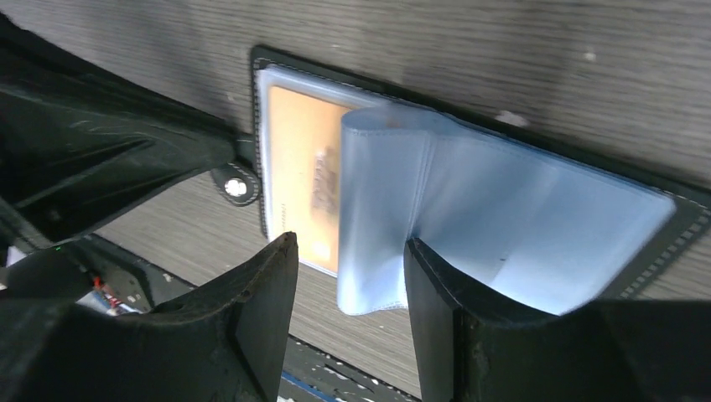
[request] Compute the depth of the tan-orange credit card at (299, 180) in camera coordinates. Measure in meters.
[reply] around 0.155 m
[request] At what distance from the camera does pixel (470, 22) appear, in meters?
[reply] around 0.103 m
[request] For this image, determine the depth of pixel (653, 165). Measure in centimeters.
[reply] around 10.1 cm
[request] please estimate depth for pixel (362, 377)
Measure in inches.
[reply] around 9.8 in
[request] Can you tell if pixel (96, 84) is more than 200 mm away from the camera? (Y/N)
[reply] N
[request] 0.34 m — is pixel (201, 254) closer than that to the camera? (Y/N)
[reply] Y
